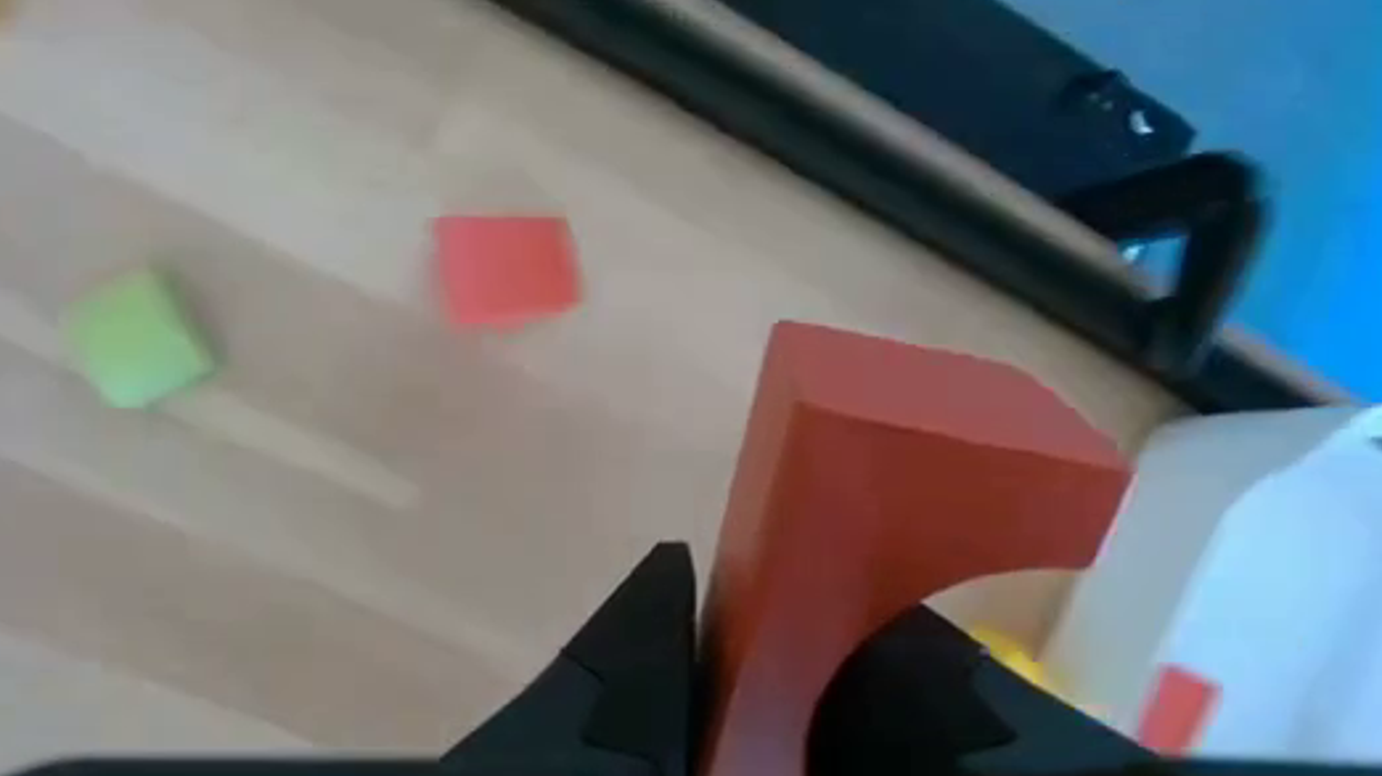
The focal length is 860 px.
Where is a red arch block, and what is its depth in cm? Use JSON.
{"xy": [925, 478], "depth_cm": 7.0}
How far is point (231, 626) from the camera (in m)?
0.275
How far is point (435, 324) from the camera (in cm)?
28.1
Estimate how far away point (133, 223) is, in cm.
26.1
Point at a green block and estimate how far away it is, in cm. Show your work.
Pixel: (141, 353)
Opposite edges: (84, 373), (184, 313)
Size in the image = sqrt((184 - 84)^2 + (373 - 313)^2) = 117 px
Actual size: about 3.5 cm
Depth = focal length * actual size / size in the image = 860 * 3.5 / 117 = 25.7 cm
